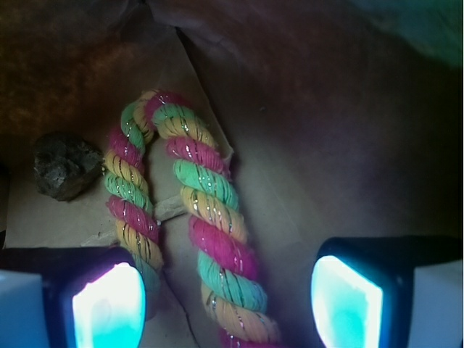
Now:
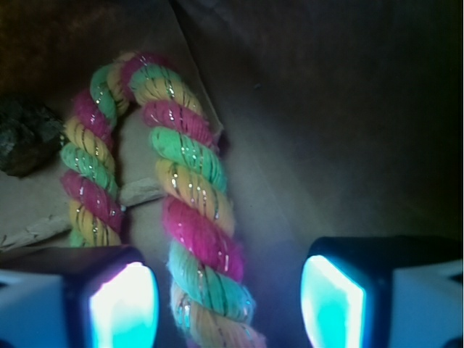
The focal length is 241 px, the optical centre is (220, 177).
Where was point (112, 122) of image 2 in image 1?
[142, 151]
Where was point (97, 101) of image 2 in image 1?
[128, 135]
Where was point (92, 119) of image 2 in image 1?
[125, 151]
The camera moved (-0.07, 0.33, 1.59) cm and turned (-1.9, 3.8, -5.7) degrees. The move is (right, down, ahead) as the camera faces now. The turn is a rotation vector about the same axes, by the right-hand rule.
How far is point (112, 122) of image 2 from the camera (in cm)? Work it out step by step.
Same point in image 1: (142, 151)
Lens distortion: small
Without the rotation = (142, 151) rotated by (1.9, -3.8, 5.7) degrees = (127, 134)
Parallax in x = 127 − 112 = 15 px
Pixels from centre = 127 − 220 = -93 px
Depth = (focal length × move right − pixels from centre × move ahead) ÷ parallax = (241 × (-0.07) − (-93) × 1.59) ÷ 15 = (-16.87 − (-147.87)) ÷ 15 = 131 ÷ 15 = 8.7 cm
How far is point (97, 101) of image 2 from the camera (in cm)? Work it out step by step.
Same point in image 1: (128, 135)
Lens distortion: small
Without the rotation = (128, 135) rotated by (1.9, -3.8, 5.7) degrees = (114, 115)
Parallax in x = 114 − 97 = 17 px
Pixels from centre = 114 − 220 = -106 px
Depth = (focal length × move right − pixels from centre × move ahead) ÷ parallax = (241 × (-0.07) − (-106) × 1.59) ÷ 17 = (-16.87 − (-168.54)) ÷ 17 = 151.67 ÷ 17 = 8.9 cm
